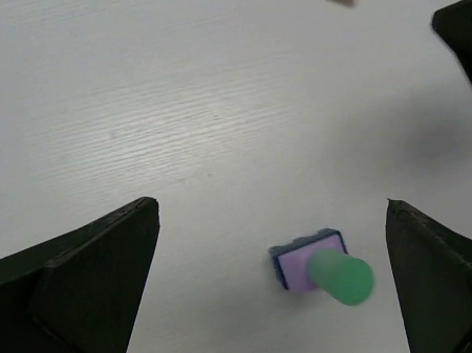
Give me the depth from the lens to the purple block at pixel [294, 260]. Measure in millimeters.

315 mm

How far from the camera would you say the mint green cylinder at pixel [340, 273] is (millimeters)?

254 mm

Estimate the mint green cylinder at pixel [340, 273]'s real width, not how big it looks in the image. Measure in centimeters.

2.7 cm

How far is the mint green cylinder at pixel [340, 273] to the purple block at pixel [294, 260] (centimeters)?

6.7 cm

